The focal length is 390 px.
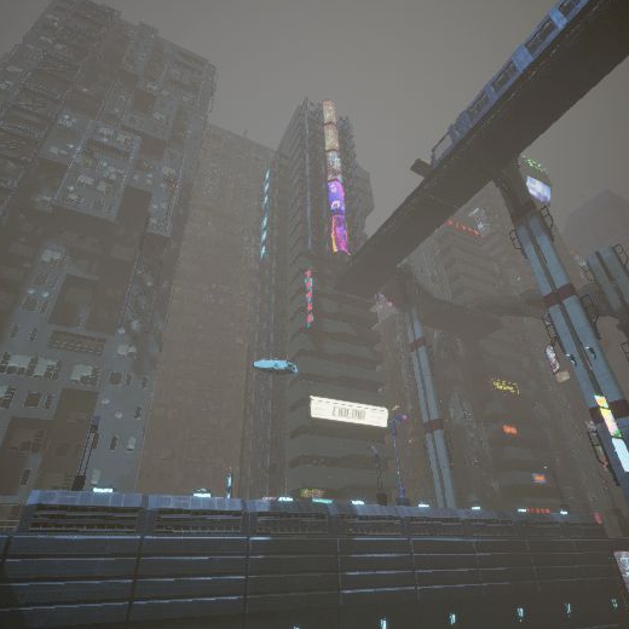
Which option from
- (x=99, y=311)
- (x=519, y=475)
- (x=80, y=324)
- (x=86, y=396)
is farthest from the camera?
(x=519, y=475)

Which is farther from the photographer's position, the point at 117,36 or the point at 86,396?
the point at 117,36

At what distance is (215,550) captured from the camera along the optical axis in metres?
21.7

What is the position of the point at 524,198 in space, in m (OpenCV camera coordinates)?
(18.53, -10.25, 35.09)

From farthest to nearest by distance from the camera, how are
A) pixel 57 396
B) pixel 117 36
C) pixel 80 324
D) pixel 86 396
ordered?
pixel 117 36 > pixel 80 324 > pixel 86 396 > pixel 57 396

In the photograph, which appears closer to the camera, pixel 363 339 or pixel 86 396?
pixel 86 396

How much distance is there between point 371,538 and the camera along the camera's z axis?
26.5 m

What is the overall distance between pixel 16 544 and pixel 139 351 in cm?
2273

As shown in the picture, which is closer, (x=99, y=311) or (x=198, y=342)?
(x=99, y=311)

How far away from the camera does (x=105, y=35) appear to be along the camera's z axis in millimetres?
57593

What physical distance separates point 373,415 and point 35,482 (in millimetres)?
33531

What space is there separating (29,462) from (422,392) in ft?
121

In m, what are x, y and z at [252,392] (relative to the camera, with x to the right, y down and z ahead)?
(-8.34, 10.34, 51.07)

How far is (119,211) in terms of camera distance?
145 ft

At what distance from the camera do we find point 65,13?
194 feet

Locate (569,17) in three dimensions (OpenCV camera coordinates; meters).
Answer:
(17.85, -20.89, 27.93)

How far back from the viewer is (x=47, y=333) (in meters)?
35.8

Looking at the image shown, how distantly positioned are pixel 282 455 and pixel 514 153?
37464 mm

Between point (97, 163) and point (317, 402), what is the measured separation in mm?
37462

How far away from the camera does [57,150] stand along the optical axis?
4247 centimetres

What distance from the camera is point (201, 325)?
234 feet

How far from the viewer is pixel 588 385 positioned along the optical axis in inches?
1065

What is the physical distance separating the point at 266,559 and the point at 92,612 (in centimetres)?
906
